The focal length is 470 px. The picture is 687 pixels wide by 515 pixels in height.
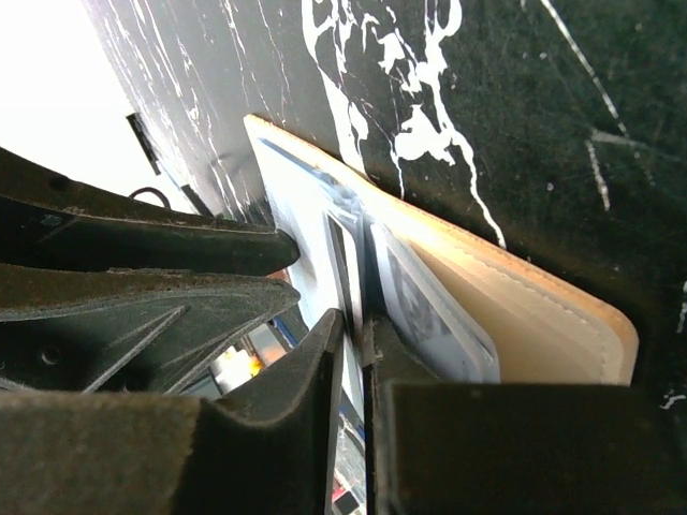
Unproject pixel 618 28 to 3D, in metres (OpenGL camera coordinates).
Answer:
(0.030, 0.025, -0.049)

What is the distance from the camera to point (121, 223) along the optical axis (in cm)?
16.2

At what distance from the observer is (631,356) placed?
66 mm

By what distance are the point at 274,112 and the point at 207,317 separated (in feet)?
0.238

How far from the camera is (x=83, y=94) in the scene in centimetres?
61.0

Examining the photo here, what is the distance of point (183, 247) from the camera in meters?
0.170

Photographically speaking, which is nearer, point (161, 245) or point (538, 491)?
point (538, 491)

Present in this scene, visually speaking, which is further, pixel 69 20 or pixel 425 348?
pixel 69 20

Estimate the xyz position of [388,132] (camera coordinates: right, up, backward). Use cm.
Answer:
(1.0, 2.7, -10.1)

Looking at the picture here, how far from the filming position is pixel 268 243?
17.2 cm

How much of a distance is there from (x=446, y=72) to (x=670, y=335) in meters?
0.053

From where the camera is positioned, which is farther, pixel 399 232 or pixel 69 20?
pixel 69 20

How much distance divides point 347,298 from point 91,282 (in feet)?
0.248

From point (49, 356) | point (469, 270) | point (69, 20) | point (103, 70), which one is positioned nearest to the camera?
point (469, 270)

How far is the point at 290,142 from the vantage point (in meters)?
0.152

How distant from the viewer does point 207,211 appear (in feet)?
1.526

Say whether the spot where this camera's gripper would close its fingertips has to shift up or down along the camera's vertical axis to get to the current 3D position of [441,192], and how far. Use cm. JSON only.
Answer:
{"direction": "up", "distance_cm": 3.2}

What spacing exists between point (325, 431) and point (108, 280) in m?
0.083

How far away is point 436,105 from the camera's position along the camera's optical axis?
83mm

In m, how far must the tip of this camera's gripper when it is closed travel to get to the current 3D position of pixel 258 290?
0.032

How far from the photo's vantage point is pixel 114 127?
2.127 ft

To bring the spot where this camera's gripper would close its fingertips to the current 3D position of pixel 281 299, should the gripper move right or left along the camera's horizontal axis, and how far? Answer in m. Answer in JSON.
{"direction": "left", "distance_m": 0.024}

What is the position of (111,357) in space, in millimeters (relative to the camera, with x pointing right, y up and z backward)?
(-77, -33, -160)

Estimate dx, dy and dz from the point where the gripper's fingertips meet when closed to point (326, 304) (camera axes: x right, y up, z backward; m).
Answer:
(-0.009, 0.002, -0.020)

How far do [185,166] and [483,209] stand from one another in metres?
0.401

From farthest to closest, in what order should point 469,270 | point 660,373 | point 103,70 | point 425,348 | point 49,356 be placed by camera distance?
point 103,70 > point 49,356 > point 425,348 > point 469,270 > point 660,373

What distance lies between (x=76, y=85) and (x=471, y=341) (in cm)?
66.2
